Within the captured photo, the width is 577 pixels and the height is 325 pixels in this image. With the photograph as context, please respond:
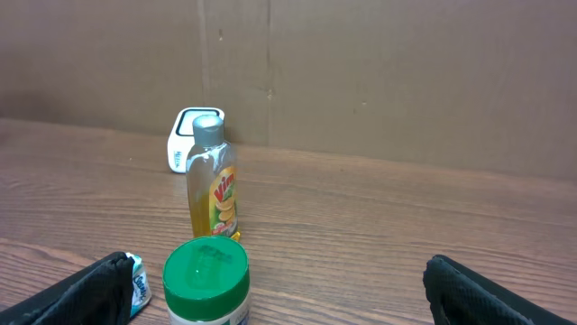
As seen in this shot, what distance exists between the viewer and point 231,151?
1.026 ft

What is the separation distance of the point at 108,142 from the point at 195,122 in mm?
476

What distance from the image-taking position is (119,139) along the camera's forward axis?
2.173 ft

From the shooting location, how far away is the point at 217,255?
233 millimetres

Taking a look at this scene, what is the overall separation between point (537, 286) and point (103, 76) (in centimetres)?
85.9

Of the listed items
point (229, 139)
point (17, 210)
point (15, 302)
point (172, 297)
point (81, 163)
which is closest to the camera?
point (172, 297)

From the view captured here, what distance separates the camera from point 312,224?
0.410 m

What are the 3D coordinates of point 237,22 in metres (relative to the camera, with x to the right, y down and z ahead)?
(-0.094, -0.269, 0.563)

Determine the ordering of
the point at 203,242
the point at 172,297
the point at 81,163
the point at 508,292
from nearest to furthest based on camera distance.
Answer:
the point at 508,292 < the point at 172,297 < the point at 203,242 < the point at 81,163

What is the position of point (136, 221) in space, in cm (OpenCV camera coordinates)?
(-20.7, 8.4, 40.3)

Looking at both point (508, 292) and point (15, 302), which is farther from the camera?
point (15, 302)

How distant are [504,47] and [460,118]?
0.134 metres

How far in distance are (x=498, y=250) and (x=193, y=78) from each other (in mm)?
613

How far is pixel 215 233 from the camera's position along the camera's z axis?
0.323 m

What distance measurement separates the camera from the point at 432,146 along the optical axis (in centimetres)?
58.8

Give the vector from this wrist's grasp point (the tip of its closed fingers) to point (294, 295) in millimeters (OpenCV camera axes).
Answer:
(9, 105, 209)

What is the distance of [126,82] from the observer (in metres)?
0.668

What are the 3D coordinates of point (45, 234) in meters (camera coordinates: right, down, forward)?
(-0.309, 0.094, 0.372)

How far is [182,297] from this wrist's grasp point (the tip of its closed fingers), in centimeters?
13.3

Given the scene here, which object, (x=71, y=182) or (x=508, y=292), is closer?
(x=508, y=292)

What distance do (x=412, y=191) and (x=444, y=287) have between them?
449mm

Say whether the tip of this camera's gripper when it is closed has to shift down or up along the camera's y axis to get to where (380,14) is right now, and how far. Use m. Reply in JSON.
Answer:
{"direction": "up", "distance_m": 0.292}

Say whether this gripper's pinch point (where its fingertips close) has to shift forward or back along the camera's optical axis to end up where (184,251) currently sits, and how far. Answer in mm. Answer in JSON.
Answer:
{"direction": "forward", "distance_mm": 141}

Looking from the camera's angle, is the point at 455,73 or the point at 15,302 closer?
the point at 15,302

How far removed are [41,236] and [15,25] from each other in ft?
1.934

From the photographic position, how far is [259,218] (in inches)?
16.50

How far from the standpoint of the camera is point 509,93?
1.706 feet
